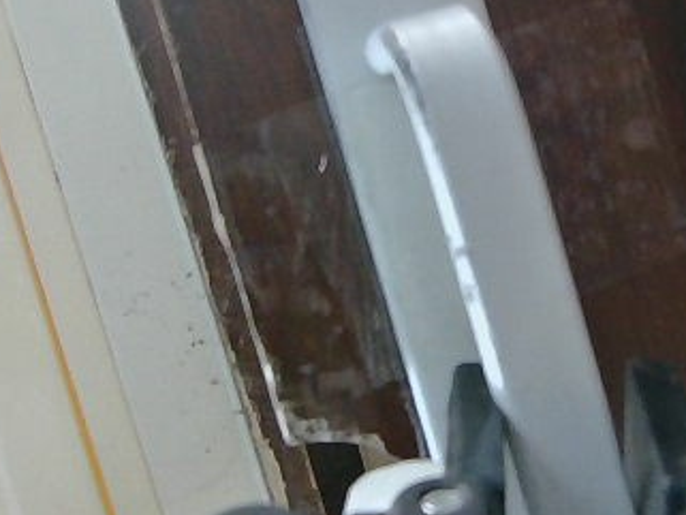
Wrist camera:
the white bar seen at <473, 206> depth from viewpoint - 13.3 cm
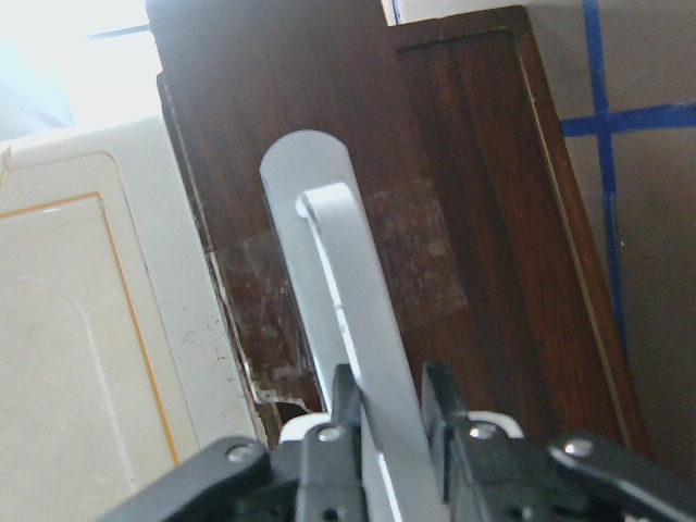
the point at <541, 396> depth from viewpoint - 27.8 cm
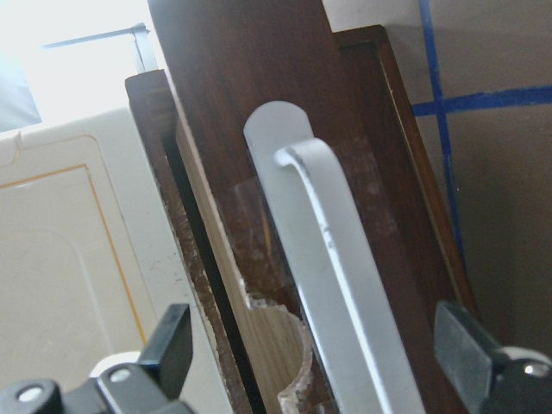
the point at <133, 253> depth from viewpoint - 27.2 cm
